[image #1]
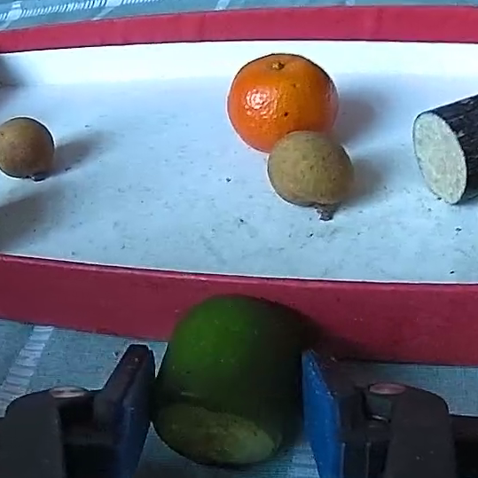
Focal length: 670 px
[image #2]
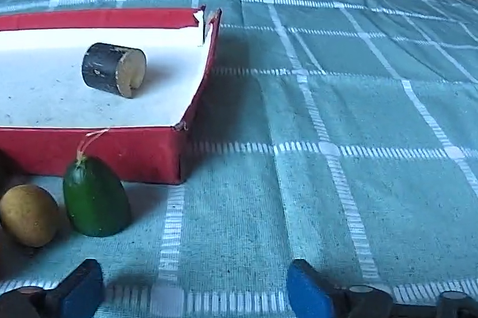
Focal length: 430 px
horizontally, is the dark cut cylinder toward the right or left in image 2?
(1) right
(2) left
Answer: (2)
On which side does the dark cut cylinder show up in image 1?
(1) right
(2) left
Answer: (1)
